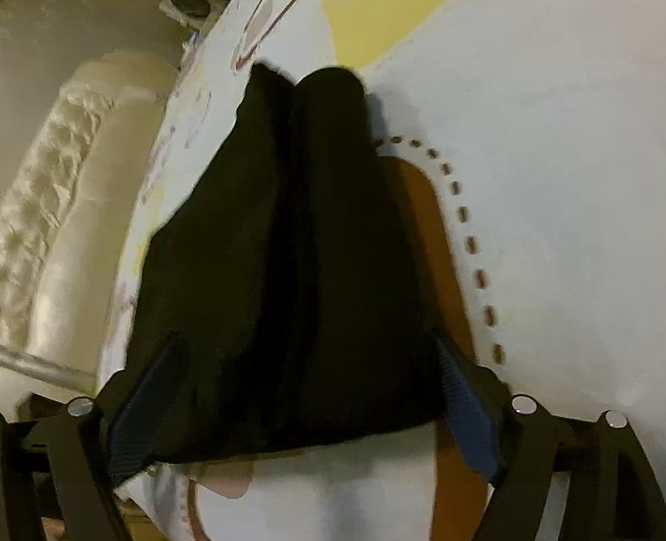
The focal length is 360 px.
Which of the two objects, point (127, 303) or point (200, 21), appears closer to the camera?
point (127, 303)

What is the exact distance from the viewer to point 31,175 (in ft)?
3.279

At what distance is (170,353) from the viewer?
9.4 centimetres

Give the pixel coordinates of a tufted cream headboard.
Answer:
(37,237)

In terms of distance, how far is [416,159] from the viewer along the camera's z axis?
0.145 m

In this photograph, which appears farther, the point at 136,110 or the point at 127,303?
the point at 136,110

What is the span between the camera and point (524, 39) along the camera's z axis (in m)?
0.106

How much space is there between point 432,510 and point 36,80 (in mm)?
2321

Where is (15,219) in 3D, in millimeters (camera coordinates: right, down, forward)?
(-1164, -161, 917)

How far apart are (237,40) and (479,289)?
2.300 feet

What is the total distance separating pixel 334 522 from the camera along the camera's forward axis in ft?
0.403

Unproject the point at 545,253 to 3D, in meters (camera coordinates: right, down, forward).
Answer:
(0.064, -0.004, 0.093)

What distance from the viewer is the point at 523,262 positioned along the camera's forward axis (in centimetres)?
9.9

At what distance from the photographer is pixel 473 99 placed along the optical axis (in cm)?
12.5

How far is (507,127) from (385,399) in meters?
0.101

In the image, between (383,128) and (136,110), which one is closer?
(383,128)

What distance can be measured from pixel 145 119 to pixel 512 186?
1607 mm

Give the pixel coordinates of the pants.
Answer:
(292, 271)

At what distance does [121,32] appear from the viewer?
66.75 inches
